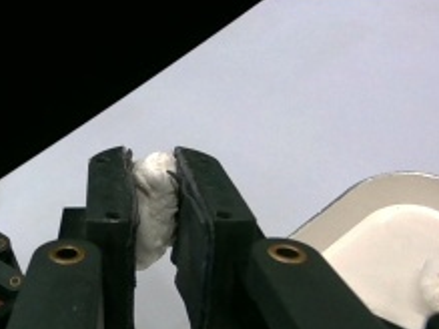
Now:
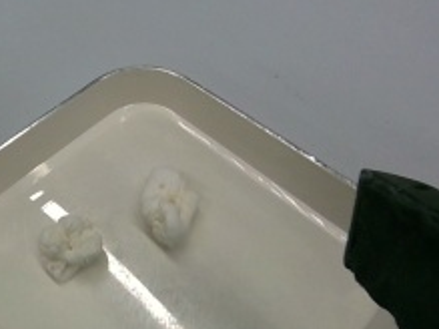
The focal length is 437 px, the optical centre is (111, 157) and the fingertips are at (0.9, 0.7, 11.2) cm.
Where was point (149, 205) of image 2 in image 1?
[431, 292]
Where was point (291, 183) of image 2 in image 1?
out of view
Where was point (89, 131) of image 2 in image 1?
[350, 232]
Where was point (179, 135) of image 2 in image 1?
out of view
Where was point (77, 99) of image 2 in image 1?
[336, 205]
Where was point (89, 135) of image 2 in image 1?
[350, 235]
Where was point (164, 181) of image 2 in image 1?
out of view
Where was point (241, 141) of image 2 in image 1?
out of view
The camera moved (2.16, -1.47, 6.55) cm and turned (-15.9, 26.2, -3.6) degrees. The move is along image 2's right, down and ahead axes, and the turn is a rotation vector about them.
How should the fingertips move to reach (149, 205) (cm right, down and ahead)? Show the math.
Match in image 1: (431, 292)
Lens distortion: small
Corrected for the turn = (431, 292) rotated by (15.9, -26.2, 3.6) degrees = (177, 163)
Shift in y = 163 - 205 = -42 px
Pixels from centre = 163 - 157 = 6 px
Depth = (focal length × move down - pixels from centre × move ahead) / shift = (437 × (-1.47) - 6 × 6.55) / (-42) = (-642.39 - 39.3) / (-42) = -681.69 / (-42) = 16.2 cm
Right of the camera = (x - centre x) × depth / focal length = (149 - 111) × 16.2 / 437 = 1.4 cm
Down from the camera = (y - centre y) × depth / focal length = (205 - 157) × 16.2 / 437 = 1.8 cm
From the fingertips = (right, down, depth) - fingertips = (1.4, 1.8, 16.2) - (0.9, 0.7, 11.2) = (0.5, 1.1, 5.0) cm
Between the fingers? no
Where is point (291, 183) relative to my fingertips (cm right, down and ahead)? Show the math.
Match in image 1: out of view, so can't triangulate
Depth by eye ≈ 17.1 cm
Right of the camera = (x - centre x) × depth / focal length = (291 - 111) × 17.1 / 437 = 7.0 cm
Down from the camera = (y - centre y) × depth / focal length = (183 - 157) × 17.1 / 437 = 1.0 cm
From the fingertips = (right, down, depth) - fingertips = (7.0, 1.0, 17.1) - (0.9, 0.7, 11.2) = (6.1, 0.3, 5.9) cm
Between the fingers? no
